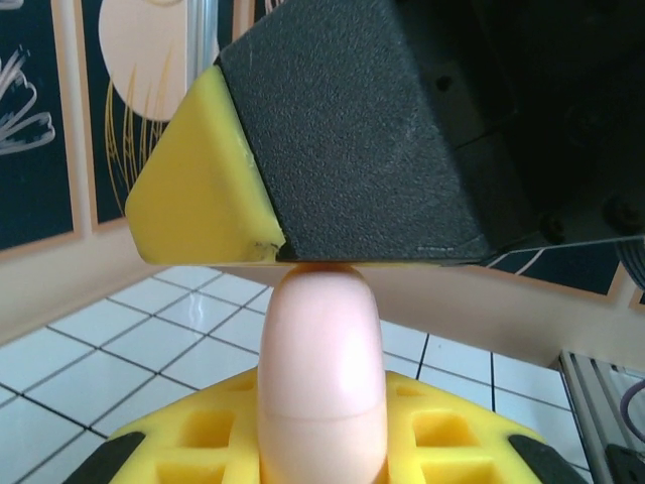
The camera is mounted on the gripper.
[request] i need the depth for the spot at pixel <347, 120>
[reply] 0.064 m.
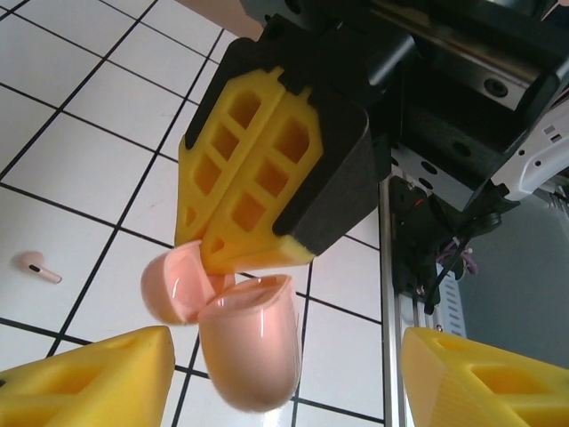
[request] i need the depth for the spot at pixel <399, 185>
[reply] 0.542 m.
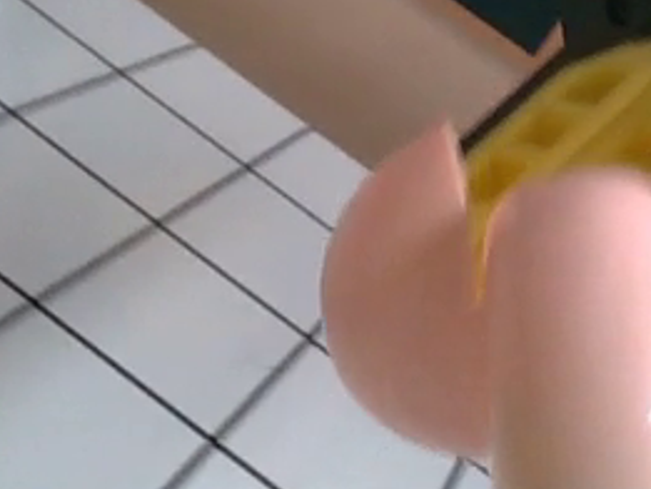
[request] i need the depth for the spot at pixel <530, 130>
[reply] 0.154 m.
